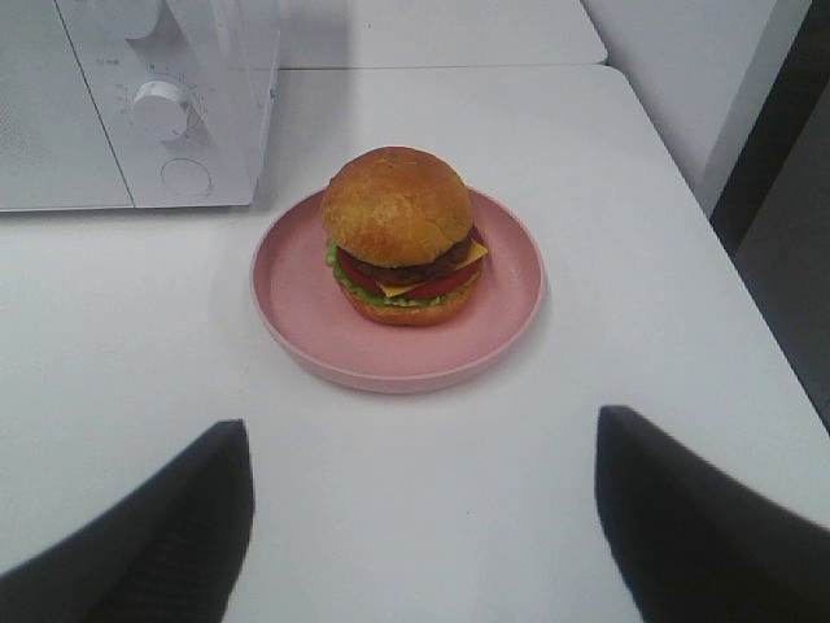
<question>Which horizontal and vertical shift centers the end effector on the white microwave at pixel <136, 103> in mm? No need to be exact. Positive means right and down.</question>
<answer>-176, -32</answer>
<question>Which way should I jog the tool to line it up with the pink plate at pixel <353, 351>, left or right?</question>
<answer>left</answer>
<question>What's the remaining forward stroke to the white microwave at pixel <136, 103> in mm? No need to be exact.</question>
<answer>348</answer>
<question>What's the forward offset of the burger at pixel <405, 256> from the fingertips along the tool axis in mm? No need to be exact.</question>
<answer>289</answer>
